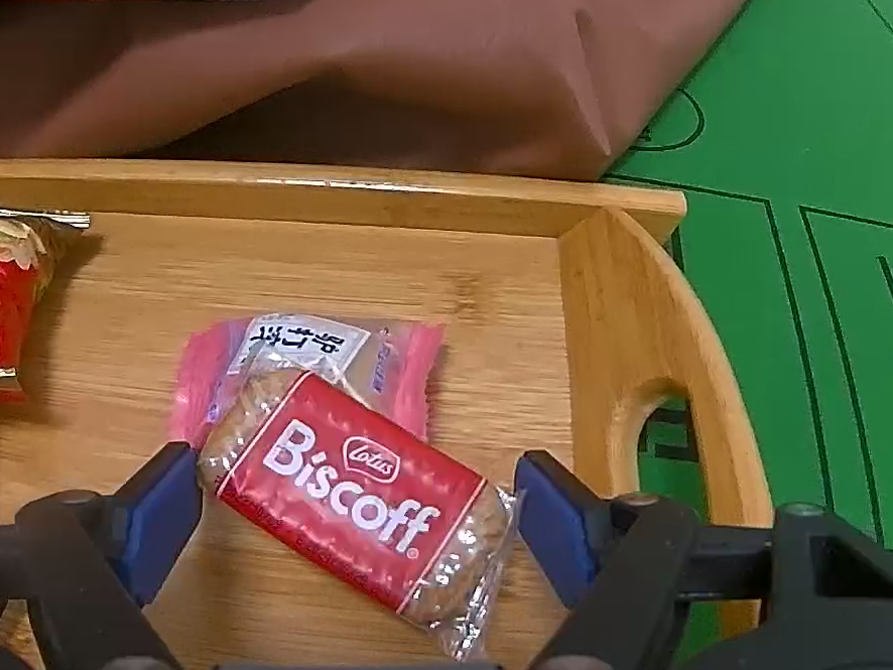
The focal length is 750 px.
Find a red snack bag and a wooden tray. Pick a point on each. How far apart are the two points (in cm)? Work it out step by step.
Red snack bag: pixel (314, 466), depth ~ 15.6 cm
Wooden tray: pixel (571, 321), depth ~ 21.5 cm
Offset in the image plane ~ 7.7 cm
Depth offset = 21.5 - 15.6 = 5.9 cm
Total distance = sqrt(offset in the image plane**2 + depth offset**2) = sqrt(7.7**2 + 5.9**2) = 9.7 cm
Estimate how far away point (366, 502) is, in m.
0.151
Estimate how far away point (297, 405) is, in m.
0.163
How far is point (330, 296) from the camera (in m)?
0.227
